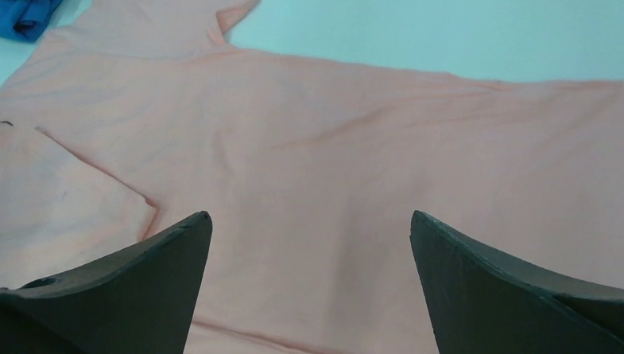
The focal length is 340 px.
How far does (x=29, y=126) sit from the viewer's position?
1.171ft

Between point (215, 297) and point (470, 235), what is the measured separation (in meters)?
0.204

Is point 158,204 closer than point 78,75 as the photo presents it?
Yes

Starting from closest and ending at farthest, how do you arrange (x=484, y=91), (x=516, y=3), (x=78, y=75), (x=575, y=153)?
(x=575, y=153), (x=484, y=91), (x=516, y=3), (x=78, y=75)

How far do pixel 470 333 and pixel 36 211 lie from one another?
0.378 m

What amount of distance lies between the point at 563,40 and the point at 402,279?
0.858ft

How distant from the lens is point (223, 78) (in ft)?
1.131

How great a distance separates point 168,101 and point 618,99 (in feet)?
1.323

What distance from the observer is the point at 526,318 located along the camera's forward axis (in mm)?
68

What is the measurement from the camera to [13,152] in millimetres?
348

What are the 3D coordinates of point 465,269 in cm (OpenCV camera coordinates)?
(4.3, 2.6, 9.6)

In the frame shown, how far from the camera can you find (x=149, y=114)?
0.341m

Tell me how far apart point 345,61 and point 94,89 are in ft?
0.869

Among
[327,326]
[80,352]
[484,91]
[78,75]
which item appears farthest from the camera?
[78,75]

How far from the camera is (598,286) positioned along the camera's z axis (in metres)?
0.071

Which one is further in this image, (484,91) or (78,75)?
(78,75)

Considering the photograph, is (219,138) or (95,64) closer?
(219,138)

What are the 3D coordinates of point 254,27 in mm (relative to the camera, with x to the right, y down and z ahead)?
(-60, -158, 364)

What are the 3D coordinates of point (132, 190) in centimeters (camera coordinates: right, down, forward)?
(-16.4, 1.2, 31.2)

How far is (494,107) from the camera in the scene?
29.5cm

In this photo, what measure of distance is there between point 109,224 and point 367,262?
22.8cm

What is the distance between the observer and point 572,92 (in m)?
0.290

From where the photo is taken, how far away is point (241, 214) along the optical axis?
0.291 meters
